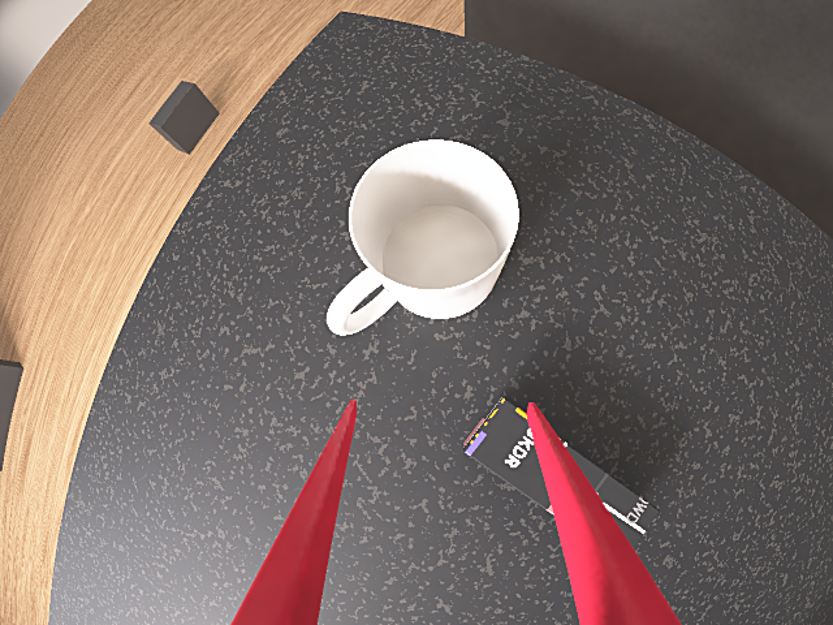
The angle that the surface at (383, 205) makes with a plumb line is 2°.
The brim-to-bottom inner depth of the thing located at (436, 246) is 6.4 centimeters.
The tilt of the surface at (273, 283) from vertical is 90°.
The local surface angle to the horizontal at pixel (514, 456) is 0°.
